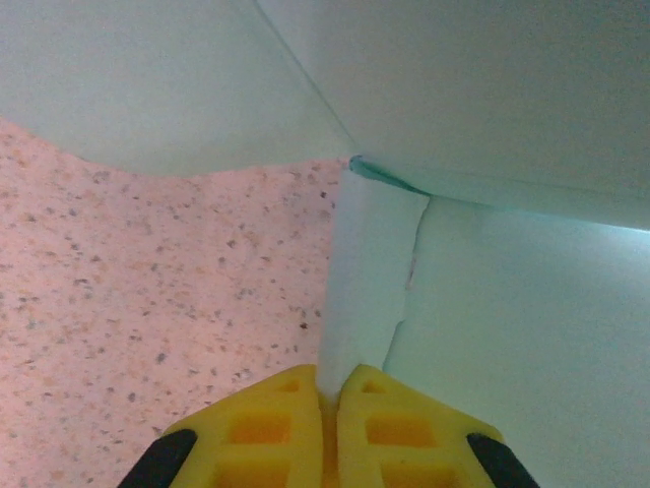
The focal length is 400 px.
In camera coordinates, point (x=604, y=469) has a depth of 11.5 cm.
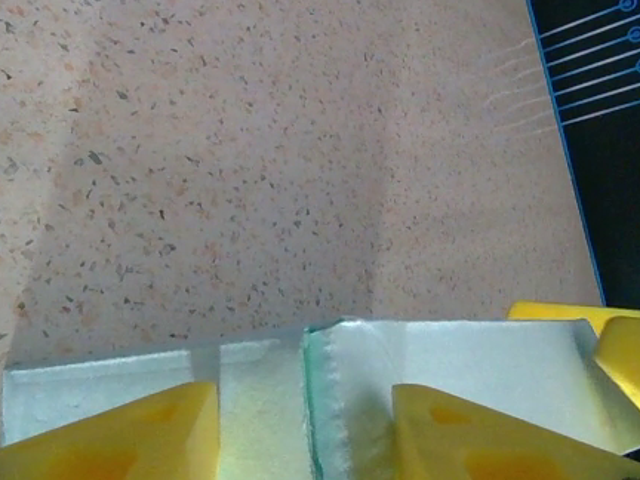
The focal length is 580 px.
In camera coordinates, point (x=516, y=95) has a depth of 54.1 cm.
